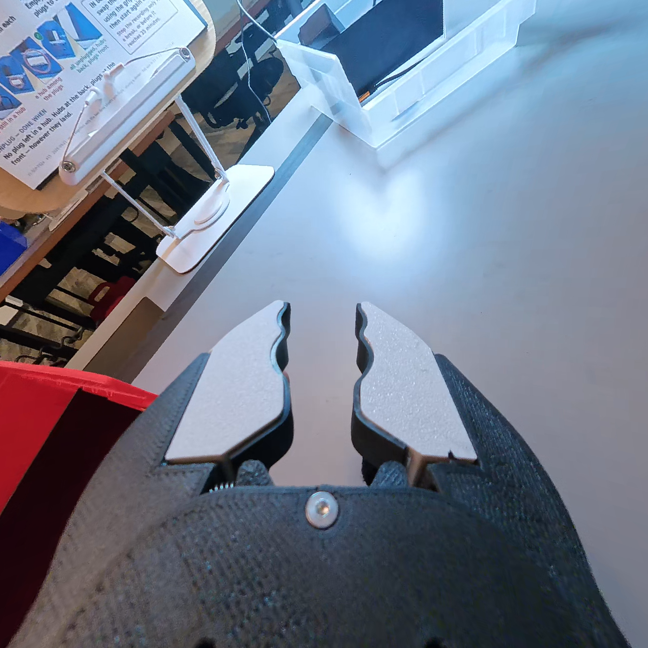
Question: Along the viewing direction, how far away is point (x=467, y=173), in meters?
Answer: 0.252

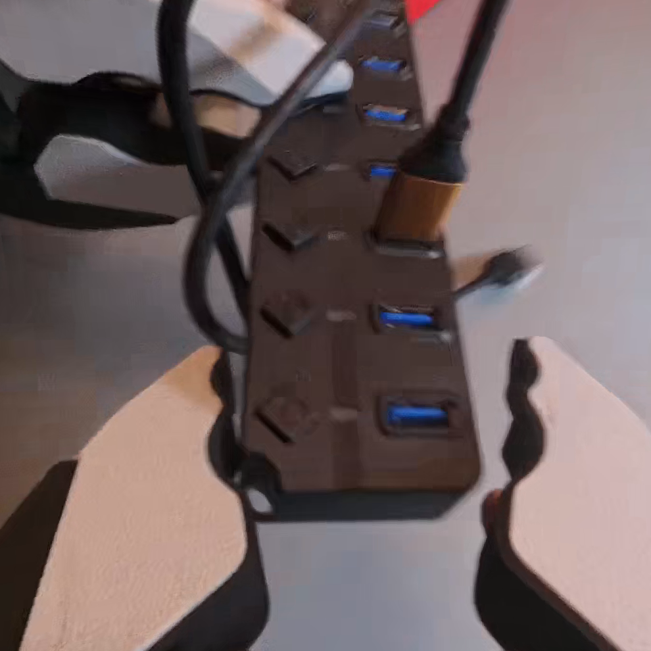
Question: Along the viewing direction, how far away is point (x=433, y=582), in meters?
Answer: 0.194

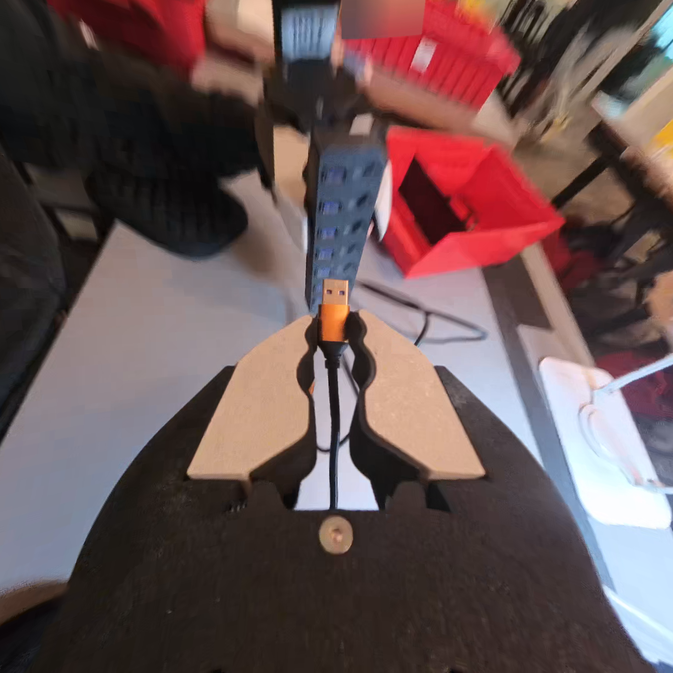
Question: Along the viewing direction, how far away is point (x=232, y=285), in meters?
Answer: 0.350

